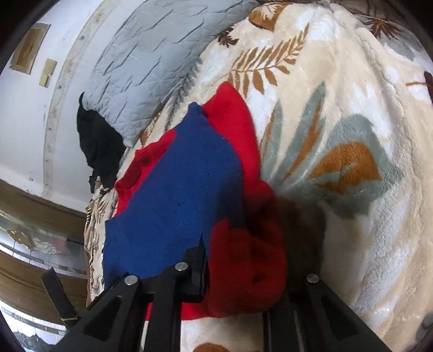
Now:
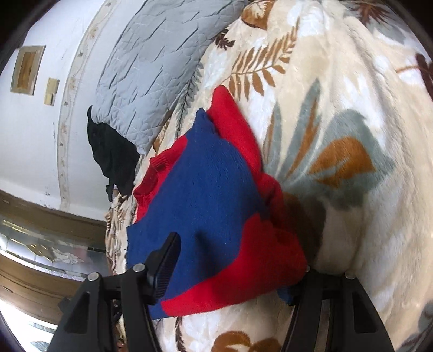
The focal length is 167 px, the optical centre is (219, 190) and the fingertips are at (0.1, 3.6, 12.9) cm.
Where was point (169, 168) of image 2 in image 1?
[153, 163]
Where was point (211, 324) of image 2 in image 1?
[190, 333]
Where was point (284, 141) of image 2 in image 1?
[284, 141]
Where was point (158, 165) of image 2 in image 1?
[143, 158]
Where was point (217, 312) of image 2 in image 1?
[197, 321]
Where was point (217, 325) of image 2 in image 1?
[196, 335]
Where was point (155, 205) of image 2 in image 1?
[136, 200]
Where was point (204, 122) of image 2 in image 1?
[198, 116]
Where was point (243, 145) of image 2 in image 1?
[239, 142]
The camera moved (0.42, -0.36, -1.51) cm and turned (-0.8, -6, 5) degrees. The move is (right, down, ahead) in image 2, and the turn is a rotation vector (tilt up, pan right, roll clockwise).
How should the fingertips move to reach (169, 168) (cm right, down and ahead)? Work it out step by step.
In image 1: (153, 163)
Lens distortion: small
Without the rotation = (153, 163) rotated by (0.8, 6, -5) degrees = (170, 167)
Disparity in x = 170 - 169 = 1 px, too small to triangulate
Estimated depth ≈ 30.6 cm
Right of the camera ≈ -9.6 cm
Down from the camera ≈ -4.0 cm
Offset = (right, down, depth) - fingertips = (-9.6, -4.0, 30.6) - (0.1, 3.6, 12.9) = (-9.7, -7.6, 17.7) cm
Between the fingers? no
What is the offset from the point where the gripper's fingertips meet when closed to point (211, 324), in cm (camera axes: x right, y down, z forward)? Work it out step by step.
In image 1: (190, 333)
Lens distortion: too large to triangulate
Estimated depth ≈ 14.1 cm
Right of the camera ≈ -0.8 cm
Down from the camera ≈ 15.0 cm
Offset = (right, down, depth) - fingertips = (-0.8, 15.0, 14.1) - (0.1, 3.6, 12.9) = (-0.9, 11.4, 1.2) cm
Between the fingers? no
